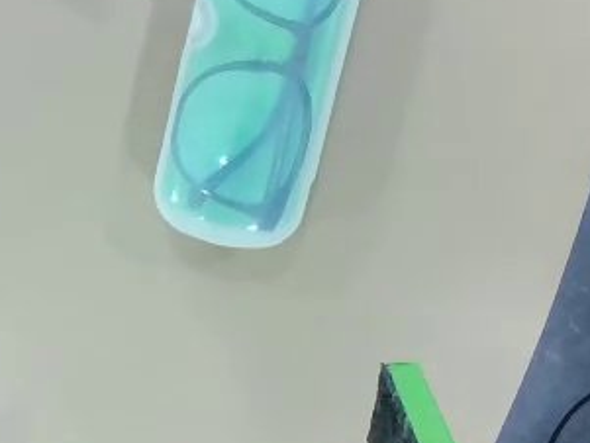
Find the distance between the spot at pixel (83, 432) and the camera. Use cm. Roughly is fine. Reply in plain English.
The spot at pixel (83, 432) lies at roughly 32cm from the camera.

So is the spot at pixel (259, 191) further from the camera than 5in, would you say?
yep

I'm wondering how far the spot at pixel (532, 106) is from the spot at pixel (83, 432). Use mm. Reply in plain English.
From the spot at pixel (83, 432) to the spot at pixel (532, 106) it is 255mm.

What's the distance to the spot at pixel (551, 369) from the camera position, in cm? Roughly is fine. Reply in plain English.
The estimated depth of the spot at pixel (551, 369) from the camera is 123cm.

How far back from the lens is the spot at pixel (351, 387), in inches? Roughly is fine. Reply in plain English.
The camera sees the spot at pixel (351, 387) at a depth of 13in.

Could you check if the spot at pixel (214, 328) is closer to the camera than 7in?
nope

